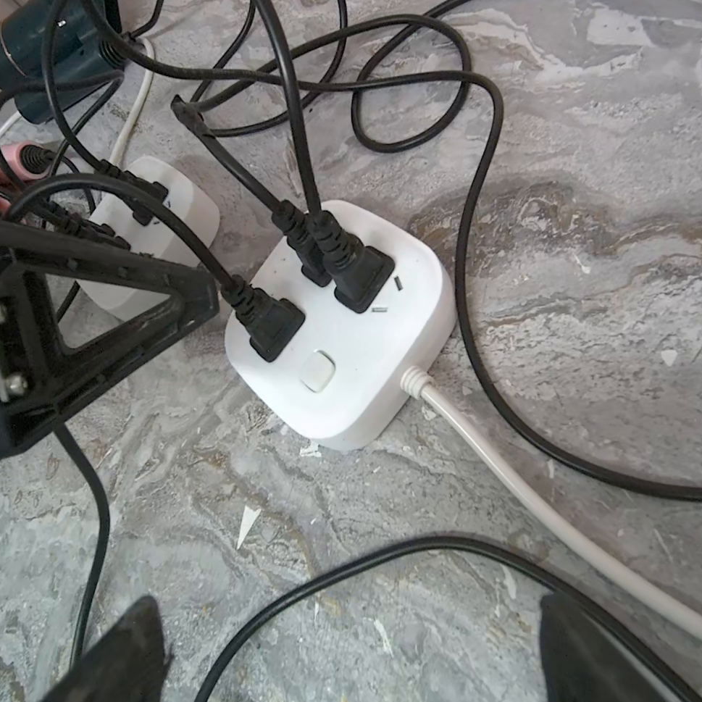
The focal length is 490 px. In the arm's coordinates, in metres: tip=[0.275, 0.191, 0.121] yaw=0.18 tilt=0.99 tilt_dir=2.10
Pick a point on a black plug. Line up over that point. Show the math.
Black plug: at (361, 267)
Spot straight below the gripper: (489, 610)
Gap right in the image ≈ -0.031 m
Gap up in the image ≈ 0.124 m
Image right, in the arm's axes = (cos(yaw), sin(yaw)) = (cos(0.18), sin(0.18)) = (0.984, 0.179)
Image up, in the arm's axes = (-sin(yaw), cos(yaw)) = (-0.179, 0.984)
Move = gap right × image right + gap up × image up = -0.031 × (0.984, 0.179) + 0.124 × (-0.179, 0.984) = (-0.053, 0.116) m
New position = tip + move = (0.275, 0.191) + (-0.053, 0.116) = (0.222, 0.307) m
Length of the move = √((-0.053)² + 0.116²) = 0.128 m
Lined up before moving (within 0.02 m)? 0.128 ≥ 0.02, so no
